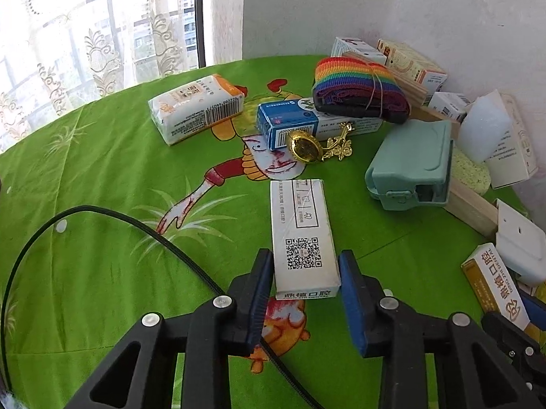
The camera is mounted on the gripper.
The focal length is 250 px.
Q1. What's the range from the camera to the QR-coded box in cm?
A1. 11.5cm.

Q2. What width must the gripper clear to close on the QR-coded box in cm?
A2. 2.9cm.

